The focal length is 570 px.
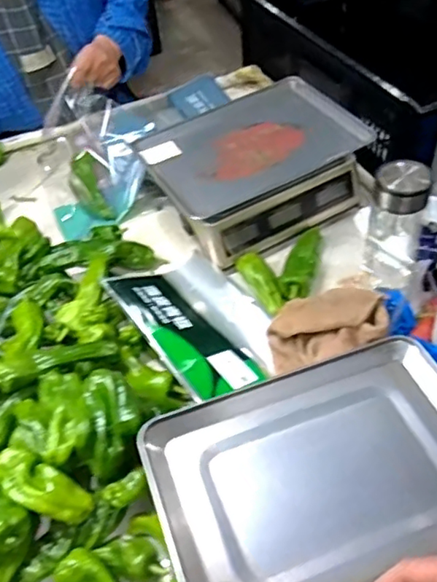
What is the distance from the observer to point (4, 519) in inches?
21.93

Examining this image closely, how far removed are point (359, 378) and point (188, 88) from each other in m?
0.84

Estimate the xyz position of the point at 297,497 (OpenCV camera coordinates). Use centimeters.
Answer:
(7.7, 20.1, 54.6)

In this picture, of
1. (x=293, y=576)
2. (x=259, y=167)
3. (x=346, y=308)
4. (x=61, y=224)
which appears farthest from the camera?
(x=61, y=224)

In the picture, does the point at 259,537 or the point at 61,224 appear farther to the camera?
the point at 61,224

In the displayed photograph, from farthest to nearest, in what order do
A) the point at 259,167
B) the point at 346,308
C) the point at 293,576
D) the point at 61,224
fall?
the point at 61,224
the point at 259,167
the point at 346,308
the point at 293,576

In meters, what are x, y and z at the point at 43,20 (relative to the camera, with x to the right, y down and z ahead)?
(-0.309, -0.477, 1.031)

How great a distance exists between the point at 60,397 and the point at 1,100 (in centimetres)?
67.2

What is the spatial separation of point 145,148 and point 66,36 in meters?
0.32

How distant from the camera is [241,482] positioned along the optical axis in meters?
0.55

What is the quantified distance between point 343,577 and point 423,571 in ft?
0.47

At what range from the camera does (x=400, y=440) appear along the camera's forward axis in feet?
1.88

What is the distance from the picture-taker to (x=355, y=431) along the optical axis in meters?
0.59

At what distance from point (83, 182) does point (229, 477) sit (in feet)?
2.19

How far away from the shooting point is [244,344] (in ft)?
2.49

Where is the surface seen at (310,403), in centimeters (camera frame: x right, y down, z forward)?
(10.0, 12.3, 61.5)

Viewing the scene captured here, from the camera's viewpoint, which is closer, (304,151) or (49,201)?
(304,151)

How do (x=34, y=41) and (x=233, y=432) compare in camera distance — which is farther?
(x=34, y=41)

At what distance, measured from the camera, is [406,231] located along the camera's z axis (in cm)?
75.2

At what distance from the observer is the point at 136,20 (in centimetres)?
110.7

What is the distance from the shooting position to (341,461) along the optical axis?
0.57 m

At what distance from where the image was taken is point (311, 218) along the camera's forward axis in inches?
35.68

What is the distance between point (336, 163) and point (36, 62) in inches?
22.75
